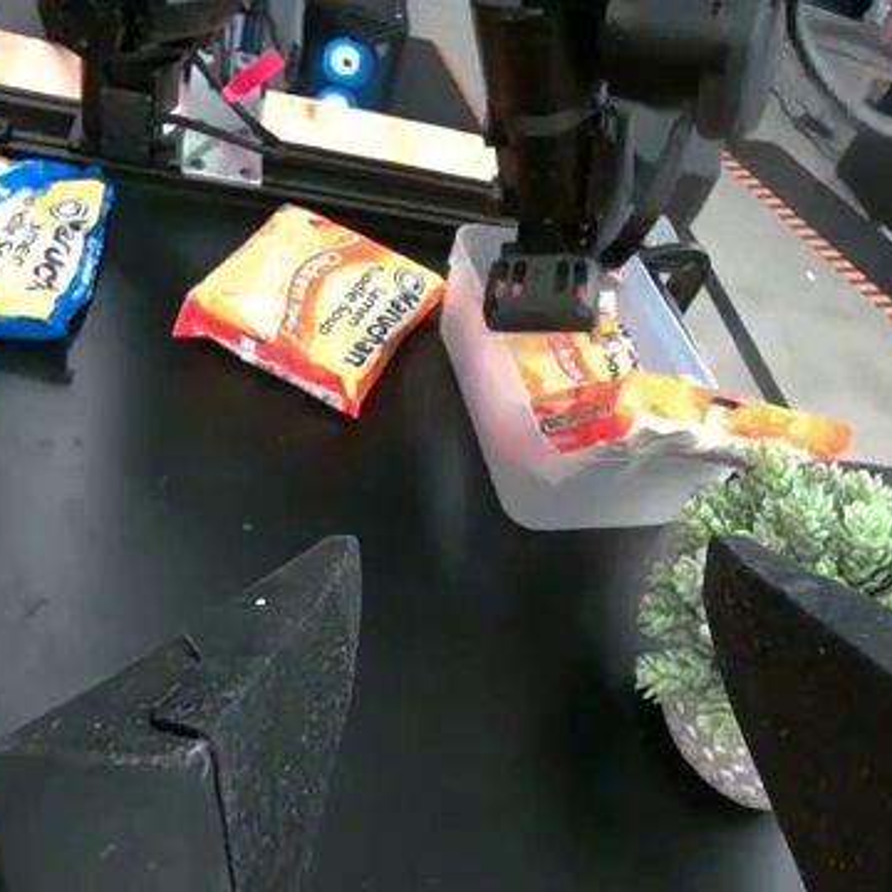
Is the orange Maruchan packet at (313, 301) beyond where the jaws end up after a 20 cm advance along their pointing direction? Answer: yes
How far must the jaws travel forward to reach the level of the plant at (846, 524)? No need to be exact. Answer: 16 cm
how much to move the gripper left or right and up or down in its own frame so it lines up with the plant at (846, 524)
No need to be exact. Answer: right: 12 cm / down: 7 cm
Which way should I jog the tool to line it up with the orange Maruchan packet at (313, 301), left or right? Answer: left
